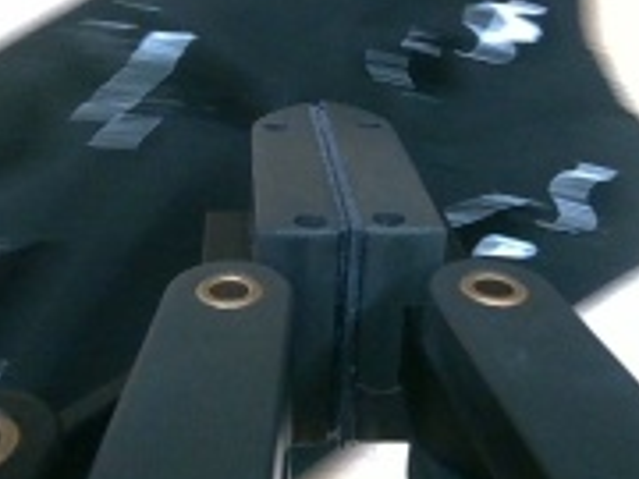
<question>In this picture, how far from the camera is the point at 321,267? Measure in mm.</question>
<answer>85 mm.</answer>
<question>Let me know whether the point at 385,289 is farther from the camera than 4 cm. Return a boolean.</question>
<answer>True</answer>
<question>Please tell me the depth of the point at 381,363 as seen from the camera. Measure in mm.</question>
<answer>Roughly 90 mm from the viewpoint.</answer>
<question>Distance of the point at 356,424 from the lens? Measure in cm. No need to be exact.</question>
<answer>Roughly 9 cm from the viewpoint.</answer>
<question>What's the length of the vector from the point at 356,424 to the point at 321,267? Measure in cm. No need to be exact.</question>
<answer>Approximately 2 cm.</answer>
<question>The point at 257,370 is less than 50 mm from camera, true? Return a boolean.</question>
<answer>False</answer>
